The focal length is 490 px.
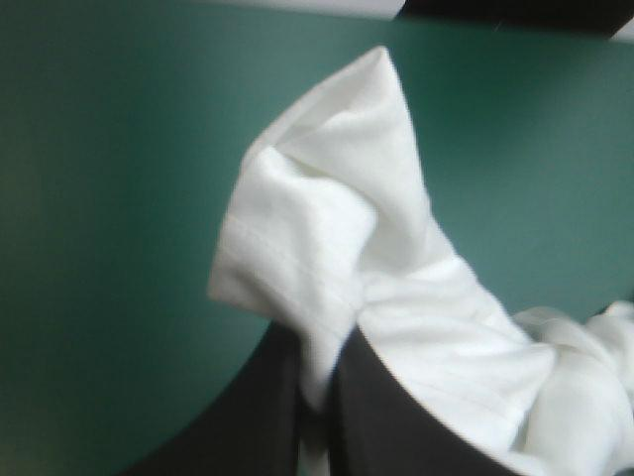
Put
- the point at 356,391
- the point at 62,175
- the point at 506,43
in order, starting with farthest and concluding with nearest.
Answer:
the point at 506,43
the point at 62,175
the point at 356,391

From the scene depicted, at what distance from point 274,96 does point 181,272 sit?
0.220 m

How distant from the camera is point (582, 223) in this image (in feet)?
1.759

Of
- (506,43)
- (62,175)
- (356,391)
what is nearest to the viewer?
(356,391)

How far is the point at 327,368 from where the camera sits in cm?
9.5

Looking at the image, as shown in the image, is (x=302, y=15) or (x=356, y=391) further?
(x=302, y=15)

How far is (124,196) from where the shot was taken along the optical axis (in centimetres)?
47.0

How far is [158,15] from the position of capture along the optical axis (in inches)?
21.91

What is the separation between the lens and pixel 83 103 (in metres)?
0.503

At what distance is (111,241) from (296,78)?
0.266 m

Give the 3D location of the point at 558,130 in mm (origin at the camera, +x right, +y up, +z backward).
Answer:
(289, 98, -583)

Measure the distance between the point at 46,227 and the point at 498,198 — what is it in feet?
1.467

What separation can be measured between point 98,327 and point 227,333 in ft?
0.349

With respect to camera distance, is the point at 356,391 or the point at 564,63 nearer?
the point at 356,391

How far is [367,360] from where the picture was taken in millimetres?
90

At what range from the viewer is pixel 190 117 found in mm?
516

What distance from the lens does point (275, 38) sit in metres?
0.574

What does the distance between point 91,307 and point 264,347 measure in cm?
37.5

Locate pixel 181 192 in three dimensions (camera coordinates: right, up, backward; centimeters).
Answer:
(-12.9, 2.0, -48.1)

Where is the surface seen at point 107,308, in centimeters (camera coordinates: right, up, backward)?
(-17.6, -8.2, -42.2)

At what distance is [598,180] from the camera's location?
22.19 inches

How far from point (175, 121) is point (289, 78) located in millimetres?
136

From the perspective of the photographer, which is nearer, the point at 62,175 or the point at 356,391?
the point at 356,391
